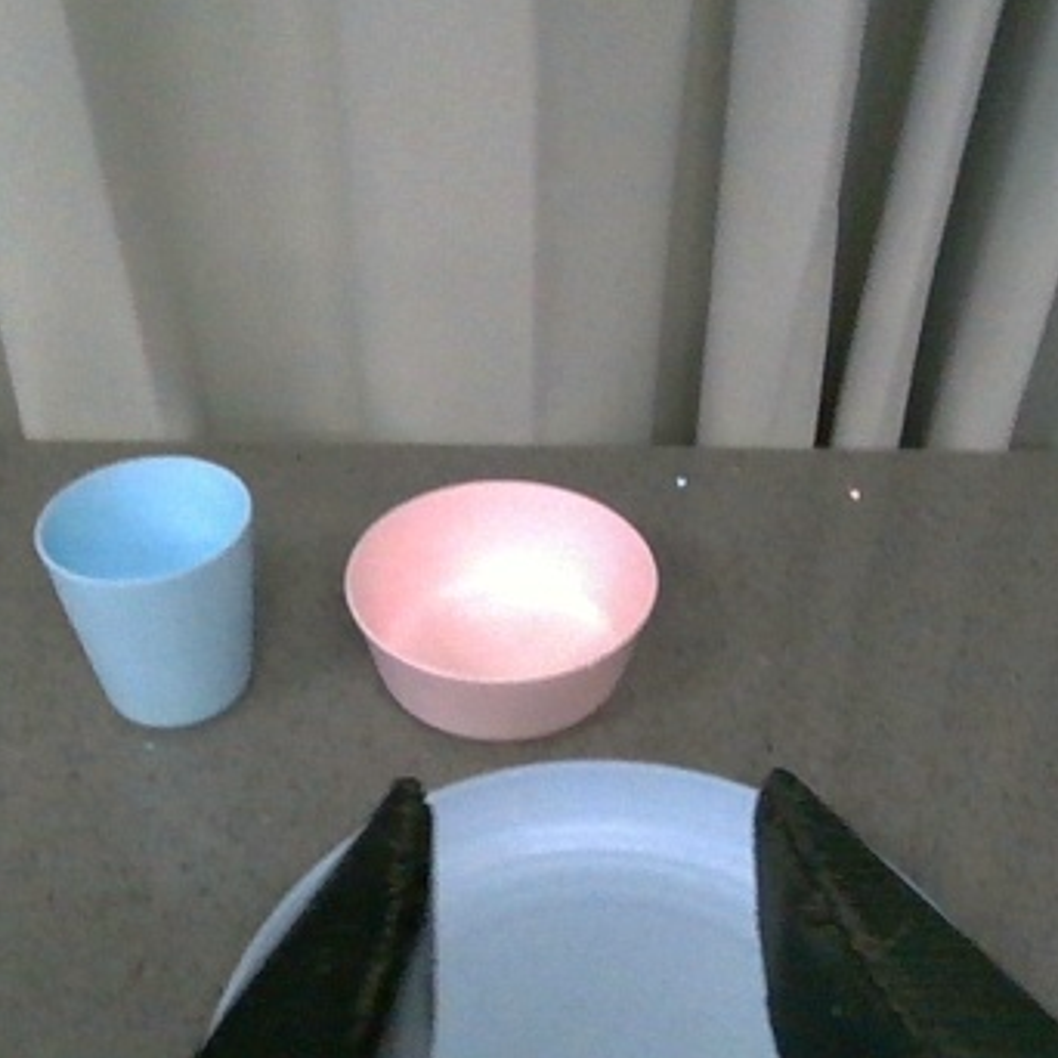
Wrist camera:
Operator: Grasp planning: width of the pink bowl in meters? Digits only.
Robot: 0.12
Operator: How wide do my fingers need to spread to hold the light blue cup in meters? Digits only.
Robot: 0.07
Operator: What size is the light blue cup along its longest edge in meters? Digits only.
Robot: 0.10
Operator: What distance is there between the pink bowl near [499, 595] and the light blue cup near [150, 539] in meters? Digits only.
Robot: 0.15
